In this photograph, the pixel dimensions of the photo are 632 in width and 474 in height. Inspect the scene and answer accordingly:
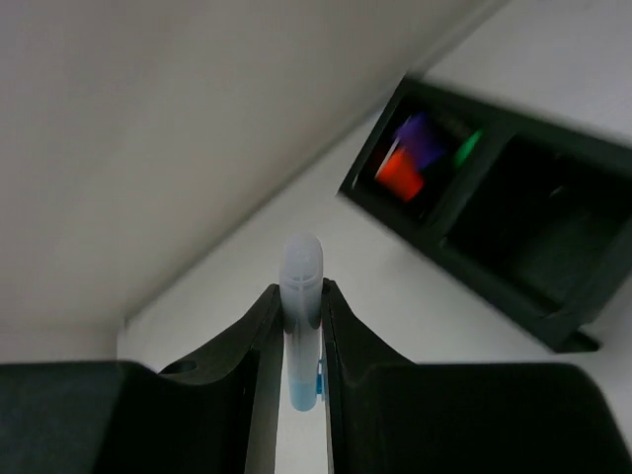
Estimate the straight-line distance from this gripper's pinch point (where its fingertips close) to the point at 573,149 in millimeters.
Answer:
163

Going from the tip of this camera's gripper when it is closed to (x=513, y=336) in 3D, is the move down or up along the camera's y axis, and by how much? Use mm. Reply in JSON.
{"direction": "down", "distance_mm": 61}

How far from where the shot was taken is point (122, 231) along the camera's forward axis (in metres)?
0.61

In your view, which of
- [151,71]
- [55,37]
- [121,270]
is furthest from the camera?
[121,270]

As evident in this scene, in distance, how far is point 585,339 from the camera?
0.911ft

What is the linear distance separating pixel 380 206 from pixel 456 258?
7.0 cm

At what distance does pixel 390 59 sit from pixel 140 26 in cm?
26.5

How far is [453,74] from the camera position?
0.41 meters

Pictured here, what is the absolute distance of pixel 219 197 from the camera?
0.59 meters

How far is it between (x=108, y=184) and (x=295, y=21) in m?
0.32

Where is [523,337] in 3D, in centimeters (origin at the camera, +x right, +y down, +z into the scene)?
(17.0, 8.0, 31.9)

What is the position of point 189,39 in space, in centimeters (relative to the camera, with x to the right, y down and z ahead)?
(-12.3, -19.3, 37.0)

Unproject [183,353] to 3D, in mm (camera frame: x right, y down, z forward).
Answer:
(-236, 198, 680)

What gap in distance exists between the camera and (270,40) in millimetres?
393

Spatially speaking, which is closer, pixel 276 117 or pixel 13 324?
pixel 276 117

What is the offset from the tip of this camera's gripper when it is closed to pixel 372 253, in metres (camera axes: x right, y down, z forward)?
(0.067, -0.004, 0.293)

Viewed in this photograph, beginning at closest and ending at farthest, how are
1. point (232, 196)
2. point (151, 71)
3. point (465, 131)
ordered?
point (465, 131)
point (151, 71)
point (232, 196)

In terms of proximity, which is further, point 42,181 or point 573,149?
point 42,181

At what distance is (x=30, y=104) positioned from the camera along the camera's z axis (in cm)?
38.8

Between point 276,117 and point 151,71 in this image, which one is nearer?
point 151,71

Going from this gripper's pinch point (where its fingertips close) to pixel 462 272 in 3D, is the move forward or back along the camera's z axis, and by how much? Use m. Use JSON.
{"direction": "forward", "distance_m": 0.081}

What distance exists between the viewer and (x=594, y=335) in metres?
0.29

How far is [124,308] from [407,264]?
69.0cm

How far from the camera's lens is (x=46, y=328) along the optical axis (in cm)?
84.0

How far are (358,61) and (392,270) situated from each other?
238mm

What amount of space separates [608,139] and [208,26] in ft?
1.11

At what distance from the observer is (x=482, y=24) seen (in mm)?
405
